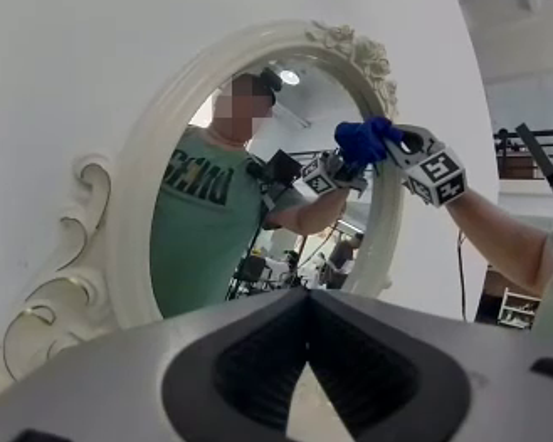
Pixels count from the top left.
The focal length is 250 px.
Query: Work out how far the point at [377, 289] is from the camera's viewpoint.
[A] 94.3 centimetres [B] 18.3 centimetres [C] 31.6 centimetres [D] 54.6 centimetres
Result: [D]
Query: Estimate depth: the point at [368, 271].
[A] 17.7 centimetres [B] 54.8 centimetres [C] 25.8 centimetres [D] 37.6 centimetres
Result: [B]
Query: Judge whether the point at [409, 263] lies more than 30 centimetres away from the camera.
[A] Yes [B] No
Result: [A]
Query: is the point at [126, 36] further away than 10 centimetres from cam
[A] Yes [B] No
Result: [A]
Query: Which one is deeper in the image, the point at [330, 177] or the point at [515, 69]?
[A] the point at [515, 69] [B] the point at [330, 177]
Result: [A]
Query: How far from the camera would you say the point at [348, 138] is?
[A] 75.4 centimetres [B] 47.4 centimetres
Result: [B]
